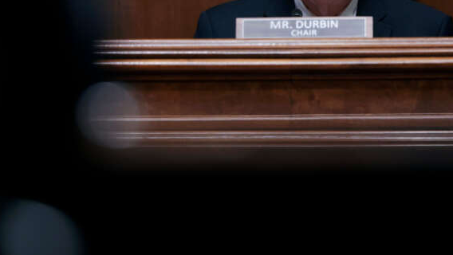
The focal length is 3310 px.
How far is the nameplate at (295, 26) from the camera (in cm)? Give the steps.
Edges: (236, 29), (373, 27)
Real size: about 22.0 cm
Apparent size = sqrt((373 - 236)^2 + (29 - 27)^2) = 137 px
Distance = focal length * real size / apparent size = 3310 * 22.0 / 137 = 531.5 cm
